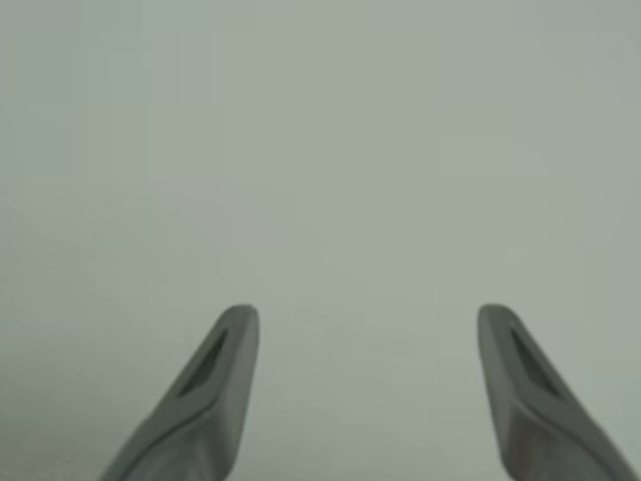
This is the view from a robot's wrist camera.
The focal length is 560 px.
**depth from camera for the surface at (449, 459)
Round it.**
around 0.57 meters

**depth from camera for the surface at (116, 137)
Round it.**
around 0.59 meters

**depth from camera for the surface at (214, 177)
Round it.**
around 0.57 meters

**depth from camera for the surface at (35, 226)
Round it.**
around 0.62 meters

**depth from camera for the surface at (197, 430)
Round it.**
around 0.08 meters

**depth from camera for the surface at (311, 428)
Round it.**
around 0.59 meters

